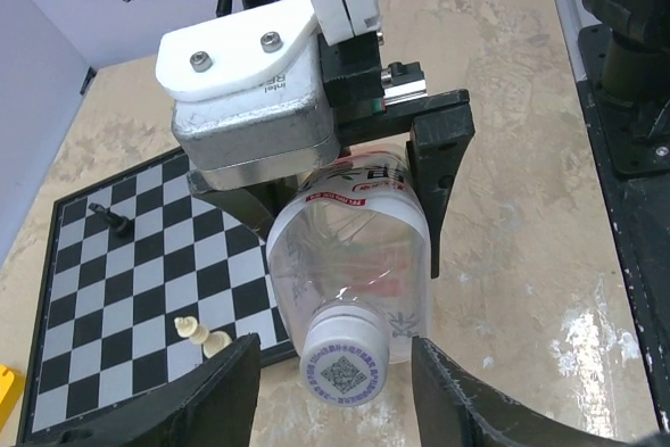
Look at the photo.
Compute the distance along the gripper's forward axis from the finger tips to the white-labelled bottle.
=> 5.1 cm more.
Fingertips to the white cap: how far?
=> The white cap is 0.7 cm away.
